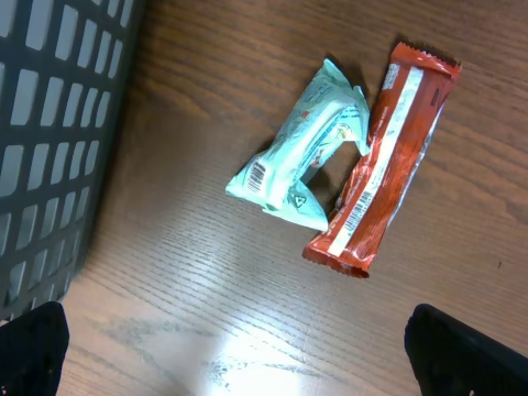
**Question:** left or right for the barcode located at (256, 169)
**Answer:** Right, I think.

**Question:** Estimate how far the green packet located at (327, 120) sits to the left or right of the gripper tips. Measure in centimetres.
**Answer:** Best guess: 6.3 centimetres to the right.

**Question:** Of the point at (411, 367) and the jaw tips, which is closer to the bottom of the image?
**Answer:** The point at (411, 367) is closer to the bottom edge than the jaw tips.

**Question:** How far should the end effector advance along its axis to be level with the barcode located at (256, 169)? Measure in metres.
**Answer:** 0.173 metres or so.

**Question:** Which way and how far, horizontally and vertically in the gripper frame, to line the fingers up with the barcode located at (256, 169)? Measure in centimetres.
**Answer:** Shift 1.7 centimetres to the right and 2.4 centimetres down.

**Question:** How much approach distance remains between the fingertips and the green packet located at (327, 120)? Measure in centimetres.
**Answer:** It's 16.7 centimetres.

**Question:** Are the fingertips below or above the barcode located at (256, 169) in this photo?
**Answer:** The fingertips appear below the barcode located at (256, 169) in the photo.

